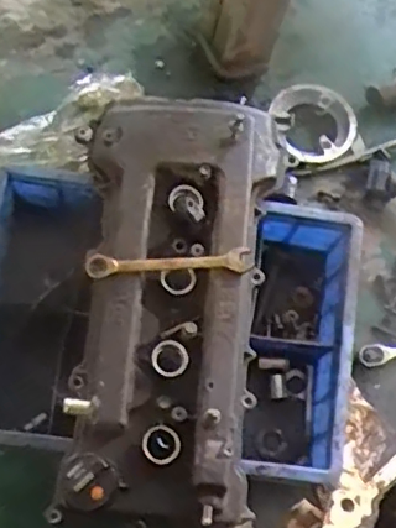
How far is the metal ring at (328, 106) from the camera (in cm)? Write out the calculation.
Edges: (270, 115), (355, 115)
Real size ~ 11.6 cm
Apparent size = 355 - 270 = 85 px
Focal length ~ 710 px
Depth = focal length * real size / apparent size = 710 * 11.6 / 85 = 96.9 cm
